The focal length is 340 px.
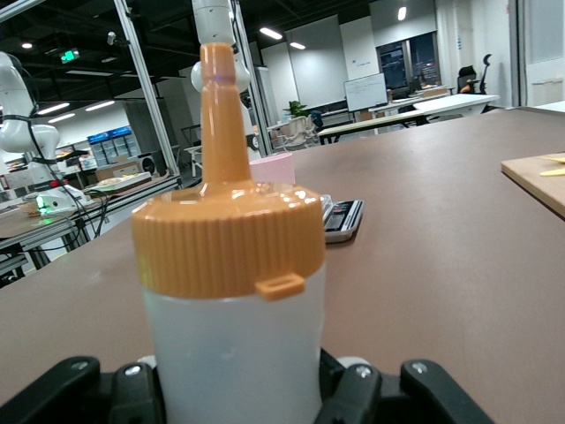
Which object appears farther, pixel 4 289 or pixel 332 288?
pixel 4 289

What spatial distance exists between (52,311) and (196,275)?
51.0 cm

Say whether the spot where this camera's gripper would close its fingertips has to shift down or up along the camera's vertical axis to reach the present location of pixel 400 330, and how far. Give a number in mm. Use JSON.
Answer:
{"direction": "down", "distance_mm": 34}

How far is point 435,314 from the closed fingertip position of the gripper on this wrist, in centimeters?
18.1

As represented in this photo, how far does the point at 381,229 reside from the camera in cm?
48.4

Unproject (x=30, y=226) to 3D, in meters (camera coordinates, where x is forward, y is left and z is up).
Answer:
(1.339, 1.006, -0.052)

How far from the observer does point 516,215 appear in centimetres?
42.6

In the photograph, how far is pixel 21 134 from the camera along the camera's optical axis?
1.377 m

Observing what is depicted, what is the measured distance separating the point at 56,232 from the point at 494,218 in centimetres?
148.6

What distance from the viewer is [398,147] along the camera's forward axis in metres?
1.137

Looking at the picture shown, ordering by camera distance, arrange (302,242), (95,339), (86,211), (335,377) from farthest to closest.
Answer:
1. (86,211)
2. (95,339)
3. (335,377)
4. (302,242)

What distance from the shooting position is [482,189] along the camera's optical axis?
549 mm

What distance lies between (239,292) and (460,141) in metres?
1.081

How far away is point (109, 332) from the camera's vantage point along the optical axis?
1.226ft

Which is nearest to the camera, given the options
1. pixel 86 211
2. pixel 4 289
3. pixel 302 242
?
pixel 302 242

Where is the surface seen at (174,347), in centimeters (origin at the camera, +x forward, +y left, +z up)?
(8.1, 2.6, -3.2)

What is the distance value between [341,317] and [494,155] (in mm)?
646

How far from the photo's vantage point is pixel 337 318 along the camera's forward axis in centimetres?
30.6

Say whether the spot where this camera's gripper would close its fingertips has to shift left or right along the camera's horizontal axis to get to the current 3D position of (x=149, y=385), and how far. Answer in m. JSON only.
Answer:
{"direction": "left", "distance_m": 0.030}

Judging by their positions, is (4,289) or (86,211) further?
(86,211)

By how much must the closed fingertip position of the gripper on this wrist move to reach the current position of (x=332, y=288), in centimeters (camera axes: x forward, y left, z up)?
(19.4, -6.1, -1.9)

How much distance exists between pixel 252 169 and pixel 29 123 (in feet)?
4.489

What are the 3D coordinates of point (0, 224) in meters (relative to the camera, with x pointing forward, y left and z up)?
(1.574, 1.322, -0.053)

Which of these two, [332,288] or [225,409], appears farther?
[332,288]

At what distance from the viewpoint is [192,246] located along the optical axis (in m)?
0.073

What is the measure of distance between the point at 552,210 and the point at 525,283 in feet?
0.615

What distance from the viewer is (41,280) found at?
0.611 metres
